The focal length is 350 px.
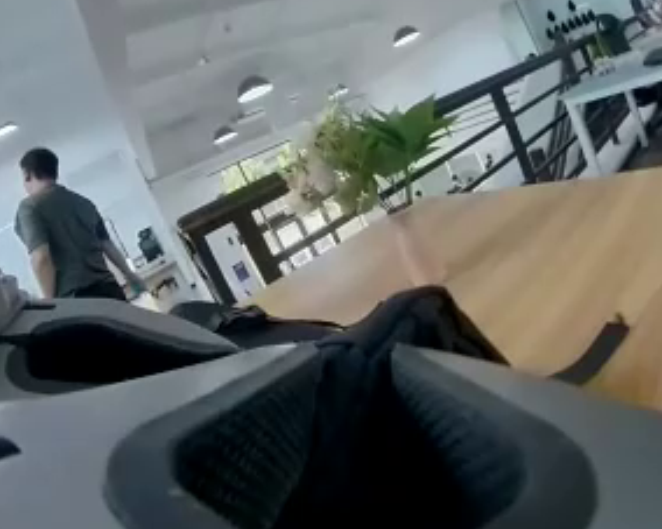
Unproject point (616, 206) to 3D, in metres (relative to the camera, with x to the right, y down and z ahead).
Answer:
(0.427, -0.067, 0.431)

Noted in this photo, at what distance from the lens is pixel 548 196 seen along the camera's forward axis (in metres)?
0.587

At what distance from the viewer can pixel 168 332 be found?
5.92 inches

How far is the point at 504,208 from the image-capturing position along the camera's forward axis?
0.648m

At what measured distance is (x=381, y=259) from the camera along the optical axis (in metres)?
0.741

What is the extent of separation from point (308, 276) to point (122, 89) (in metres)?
2.489

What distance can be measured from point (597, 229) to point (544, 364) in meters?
0.254

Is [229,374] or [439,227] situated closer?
[229,374]

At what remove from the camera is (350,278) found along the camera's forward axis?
2.396 ft

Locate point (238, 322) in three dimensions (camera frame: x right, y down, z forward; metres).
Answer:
(-0.101, 0.066, 0.393)

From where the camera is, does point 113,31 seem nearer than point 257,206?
No

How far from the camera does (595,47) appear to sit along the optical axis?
6.576 ft

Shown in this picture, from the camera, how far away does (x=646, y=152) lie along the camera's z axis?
192.6 centimetres

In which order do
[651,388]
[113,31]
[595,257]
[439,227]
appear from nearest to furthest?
[651,388]
[595,257]
[439,227]
[113,31]

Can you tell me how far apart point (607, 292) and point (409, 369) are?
1.118 ft

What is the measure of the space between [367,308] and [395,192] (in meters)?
0.196

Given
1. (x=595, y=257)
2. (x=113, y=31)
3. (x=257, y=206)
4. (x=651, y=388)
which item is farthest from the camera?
(x=113, y=31)

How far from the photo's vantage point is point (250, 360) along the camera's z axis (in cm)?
10.1

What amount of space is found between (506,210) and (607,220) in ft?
0.755

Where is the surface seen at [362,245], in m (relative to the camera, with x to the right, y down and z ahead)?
(0.080, -0.046, 0.895)

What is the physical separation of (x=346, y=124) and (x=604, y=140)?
2.841 m

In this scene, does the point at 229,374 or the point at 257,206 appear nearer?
the point at 229,374

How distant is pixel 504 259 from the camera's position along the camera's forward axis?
49.1 centimetres
